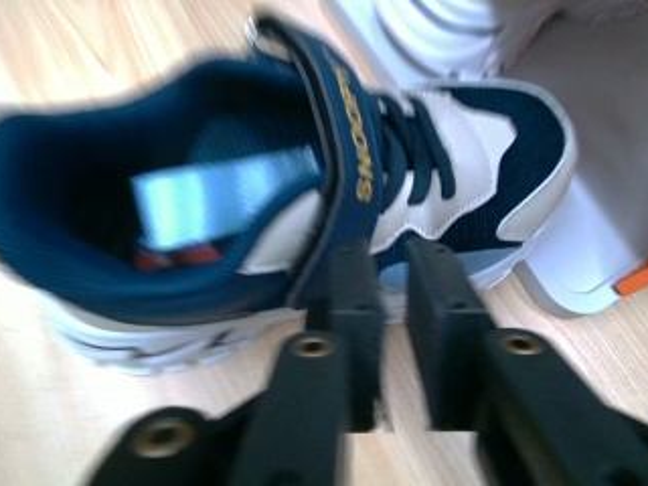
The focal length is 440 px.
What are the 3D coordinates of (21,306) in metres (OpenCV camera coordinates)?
(-0.124, 0.026, 0.187)

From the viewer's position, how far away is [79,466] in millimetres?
171

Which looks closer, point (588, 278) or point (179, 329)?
point (179, 329)

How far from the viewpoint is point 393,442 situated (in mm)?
181

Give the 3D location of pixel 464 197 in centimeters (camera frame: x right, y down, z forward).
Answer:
(5.2, -1.7, 15.8)

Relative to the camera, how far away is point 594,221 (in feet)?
0.705

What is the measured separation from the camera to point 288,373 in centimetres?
6.5

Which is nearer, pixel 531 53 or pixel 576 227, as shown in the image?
pixel 576 227

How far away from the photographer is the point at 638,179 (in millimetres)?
226

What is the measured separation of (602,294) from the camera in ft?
0.649

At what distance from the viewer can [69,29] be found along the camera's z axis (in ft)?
0.765

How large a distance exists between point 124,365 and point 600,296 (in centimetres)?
20.6

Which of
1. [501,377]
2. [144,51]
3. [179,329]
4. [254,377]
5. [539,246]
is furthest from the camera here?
[144,51]

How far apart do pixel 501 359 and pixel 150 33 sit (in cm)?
24.4

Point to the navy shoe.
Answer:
(258, 193)

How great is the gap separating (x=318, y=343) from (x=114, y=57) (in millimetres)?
220

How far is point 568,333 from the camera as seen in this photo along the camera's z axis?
202 mm
